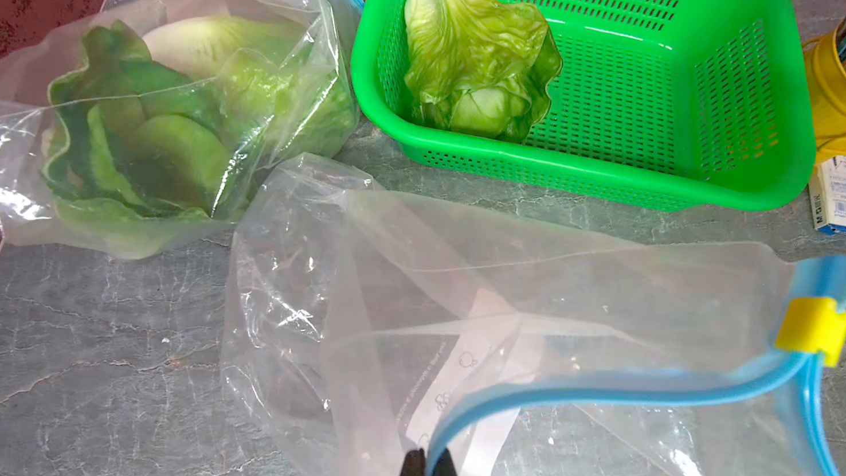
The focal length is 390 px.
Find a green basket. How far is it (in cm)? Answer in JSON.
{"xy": [677, 124], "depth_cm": 41.9}
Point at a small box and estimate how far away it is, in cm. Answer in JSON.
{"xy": [838, 188], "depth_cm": 39.7}
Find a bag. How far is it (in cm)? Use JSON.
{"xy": [112, 143], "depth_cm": 20.0}
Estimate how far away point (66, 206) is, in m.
0.19
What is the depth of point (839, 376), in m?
0.36
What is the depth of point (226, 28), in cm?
23.8
